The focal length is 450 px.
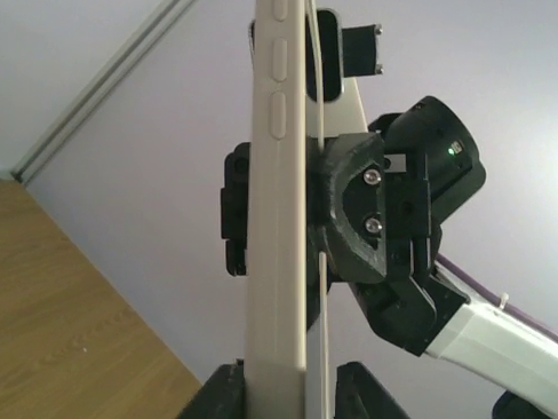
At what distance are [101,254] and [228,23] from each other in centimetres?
46.0

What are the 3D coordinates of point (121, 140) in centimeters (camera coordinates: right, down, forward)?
(-27.6, -12.1, 79.8)

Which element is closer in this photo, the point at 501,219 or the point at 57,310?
the point at 57,310

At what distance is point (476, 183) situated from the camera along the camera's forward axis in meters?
0.297

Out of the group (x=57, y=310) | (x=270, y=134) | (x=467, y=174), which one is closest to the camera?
(x=270, y=134)

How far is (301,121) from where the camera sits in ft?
0.319

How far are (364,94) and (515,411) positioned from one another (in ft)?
1.675

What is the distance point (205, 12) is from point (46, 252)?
46.5cm

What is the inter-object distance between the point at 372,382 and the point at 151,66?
0.791 metres

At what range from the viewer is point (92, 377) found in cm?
56.5

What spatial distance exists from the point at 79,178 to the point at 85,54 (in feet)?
0.719

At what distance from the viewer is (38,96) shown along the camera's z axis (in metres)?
0.704

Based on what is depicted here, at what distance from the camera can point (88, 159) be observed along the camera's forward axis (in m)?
0.809

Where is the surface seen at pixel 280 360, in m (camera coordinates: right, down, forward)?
(0.000, 0.028, 0.083)

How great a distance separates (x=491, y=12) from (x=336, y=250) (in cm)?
71.5

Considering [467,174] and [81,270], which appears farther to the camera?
[81,270]

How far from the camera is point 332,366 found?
0.773 meters

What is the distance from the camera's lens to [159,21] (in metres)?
0.761

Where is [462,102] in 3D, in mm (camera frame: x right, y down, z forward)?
(296, -172, 723)

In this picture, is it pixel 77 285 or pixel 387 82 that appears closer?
pixel 77 285

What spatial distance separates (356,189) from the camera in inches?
7.56

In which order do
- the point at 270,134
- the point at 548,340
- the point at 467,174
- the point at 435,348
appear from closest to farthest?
1. the point at 270,134
2. the point at 467,174
3. the point at 435,348
4. the point at 548,340

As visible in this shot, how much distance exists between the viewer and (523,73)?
71.1cm
